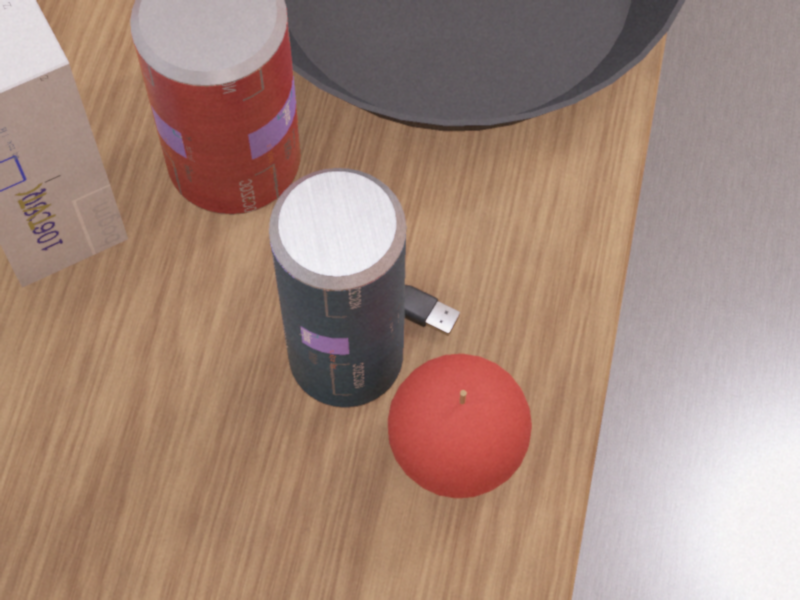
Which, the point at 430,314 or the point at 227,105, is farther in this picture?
the point at 430,314

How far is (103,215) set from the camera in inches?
27.83

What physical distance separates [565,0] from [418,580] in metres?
0.313

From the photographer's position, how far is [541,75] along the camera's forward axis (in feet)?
2.535

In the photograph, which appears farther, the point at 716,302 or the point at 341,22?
the point at 716,302

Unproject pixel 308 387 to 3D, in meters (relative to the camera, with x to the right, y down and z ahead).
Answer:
(-0.041, 0.039, 0.688)

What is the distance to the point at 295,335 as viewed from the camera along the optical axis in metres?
0.642

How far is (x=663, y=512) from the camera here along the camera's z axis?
64.82 inches

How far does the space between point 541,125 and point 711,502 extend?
97.4 cm

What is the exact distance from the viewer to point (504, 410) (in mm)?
644

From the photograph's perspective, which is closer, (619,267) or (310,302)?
(310,302)

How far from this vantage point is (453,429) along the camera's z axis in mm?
638

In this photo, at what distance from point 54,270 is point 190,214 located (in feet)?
0.229

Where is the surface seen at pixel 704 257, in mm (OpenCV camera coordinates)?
(352, -49, 1775)

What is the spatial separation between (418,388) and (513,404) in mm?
41

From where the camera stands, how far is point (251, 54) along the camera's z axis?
63.6cm

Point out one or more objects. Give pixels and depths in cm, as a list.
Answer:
- USB stick (429, 311): 71.2 cm

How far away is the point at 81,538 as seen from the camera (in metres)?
0.675
